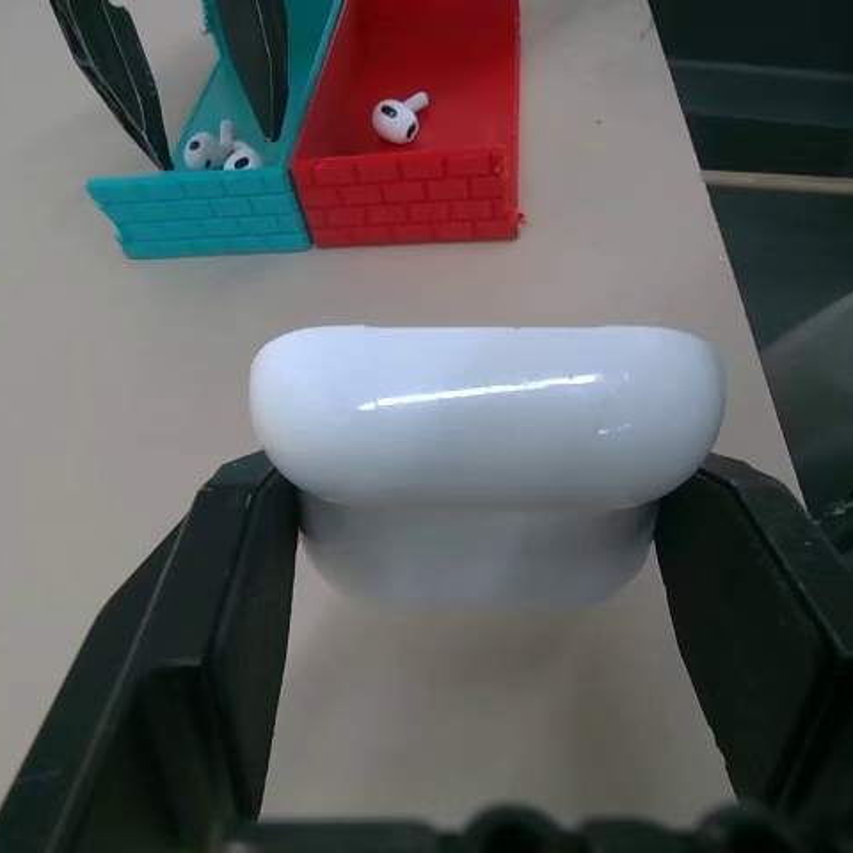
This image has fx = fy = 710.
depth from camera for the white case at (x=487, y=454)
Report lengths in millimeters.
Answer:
I'd estimate 73 mm.
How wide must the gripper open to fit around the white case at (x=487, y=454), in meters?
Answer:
Somewhere near 0.047 m.
